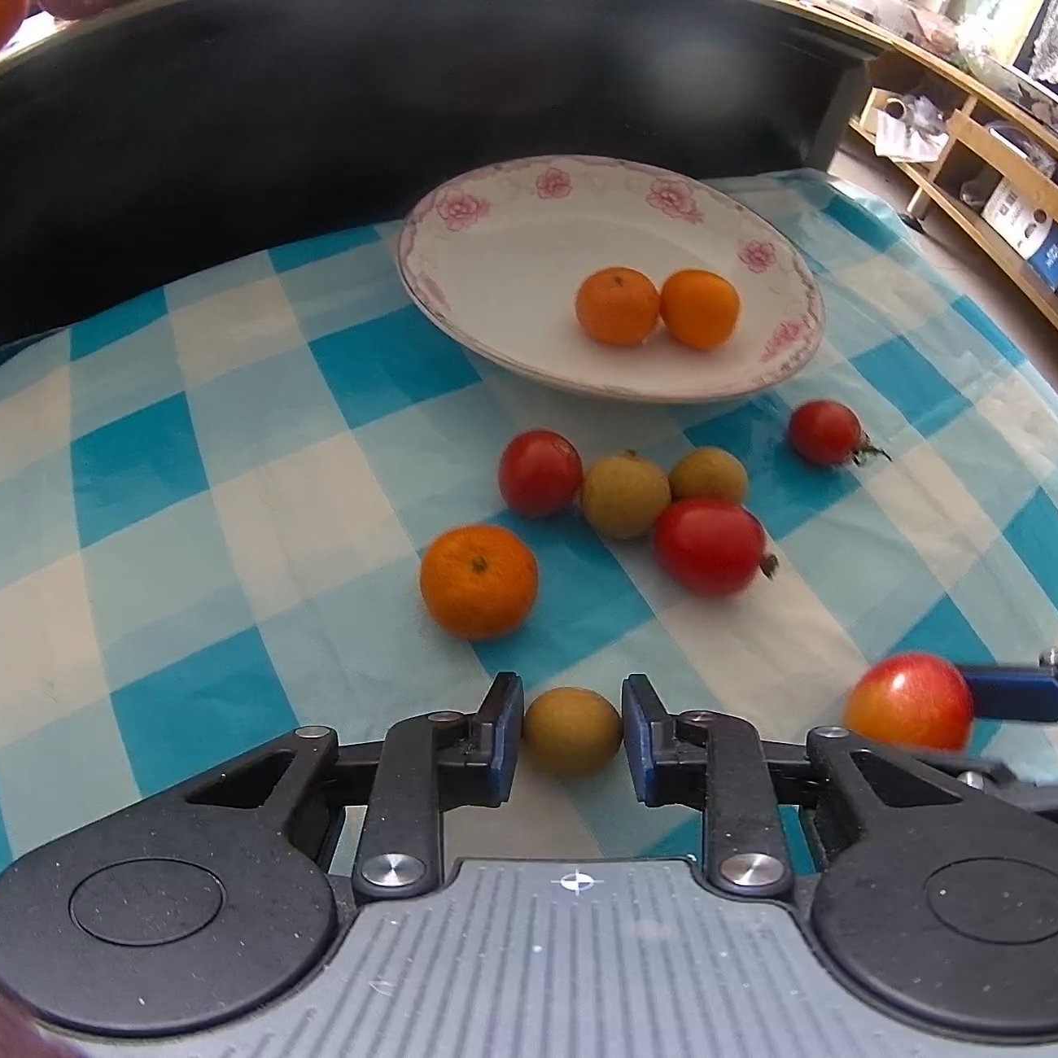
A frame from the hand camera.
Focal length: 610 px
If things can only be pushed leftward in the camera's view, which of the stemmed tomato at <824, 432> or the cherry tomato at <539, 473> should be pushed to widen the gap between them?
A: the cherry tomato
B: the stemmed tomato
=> A
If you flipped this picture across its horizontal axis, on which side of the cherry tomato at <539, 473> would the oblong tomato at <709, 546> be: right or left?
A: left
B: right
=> B
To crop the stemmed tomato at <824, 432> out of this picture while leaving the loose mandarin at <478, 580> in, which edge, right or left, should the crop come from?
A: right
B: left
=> A
